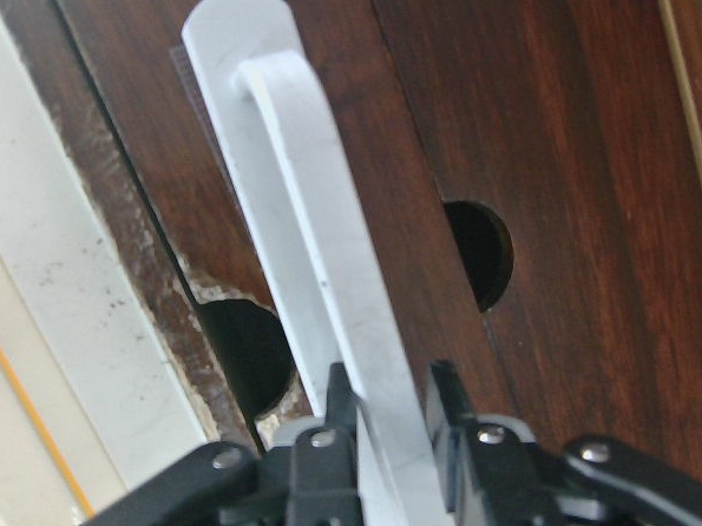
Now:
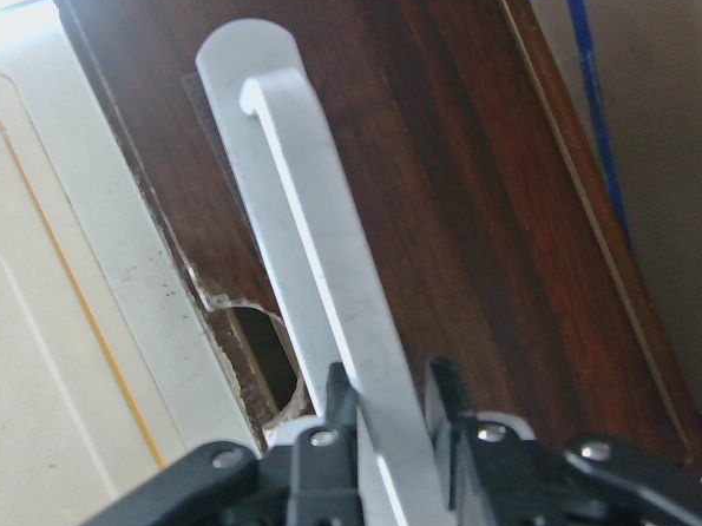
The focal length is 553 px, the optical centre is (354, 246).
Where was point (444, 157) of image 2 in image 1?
[529, 109]
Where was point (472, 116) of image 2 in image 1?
[573, 49]
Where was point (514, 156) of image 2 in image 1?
[624, 112]
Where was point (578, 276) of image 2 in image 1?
[684, 282]
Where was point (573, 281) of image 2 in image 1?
[678, 289]
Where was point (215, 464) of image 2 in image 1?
on the gripper
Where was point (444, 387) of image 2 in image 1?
on the gripper
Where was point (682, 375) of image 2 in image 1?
out of view
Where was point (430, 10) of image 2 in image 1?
out of view
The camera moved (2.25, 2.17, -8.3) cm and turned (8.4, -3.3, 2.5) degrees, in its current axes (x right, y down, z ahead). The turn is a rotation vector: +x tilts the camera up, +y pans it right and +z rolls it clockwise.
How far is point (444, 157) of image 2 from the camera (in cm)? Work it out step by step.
Match in image 1: (529, 109)
Lens distortion: small
With the camera's turn undone = (529, 109) rotated by (-8.4, 3.3, -2.5) degrees = (555, 183)
Disparity in x = 555 - 444 = 111 px
Pixels from centre = 555 - 354 = 201 px
Depth = (focal length * move right - pixels from centre * move ahead) / disparity = (553 * 2.25 - 201 * (-8.3)) / 111 = (1244.25 - (-1668.3)) / 111 = 2912.55 / 111 = 26.2 cm
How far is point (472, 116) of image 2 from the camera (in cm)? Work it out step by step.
Match in image 1: (573, 49)
Lens distortion: small
With the camera's turn undone = (573, 49) rotated by (-8.4, 3.3, -2.5) degrees = (594, 123)
Disparity in x = 594 - 472 = 122 px
Pixels from centre = 594 - 354 = 240 px
Depth = (focal length * move right - pixels from centre * move ahead) / disparity = (553 * 2.25 - 240 * (-8.3)) / 122 = (1244.25 - (-1992)) / 122 = 3236.25 / 122 = 26.5 cm
